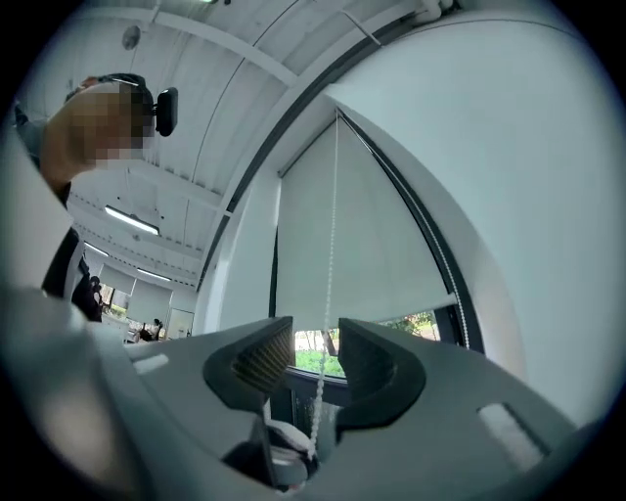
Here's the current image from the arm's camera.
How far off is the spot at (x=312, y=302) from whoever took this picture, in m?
0.531 meters from the camera.
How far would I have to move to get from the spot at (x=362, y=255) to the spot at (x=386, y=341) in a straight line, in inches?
approx 15.7 inches
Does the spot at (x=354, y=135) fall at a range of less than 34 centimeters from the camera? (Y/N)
N
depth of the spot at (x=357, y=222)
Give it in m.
About 0.494 meters from the camera.
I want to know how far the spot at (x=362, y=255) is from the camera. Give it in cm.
That's 44.4 centimeters.
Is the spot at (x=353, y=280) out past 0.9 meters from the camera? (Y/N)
N
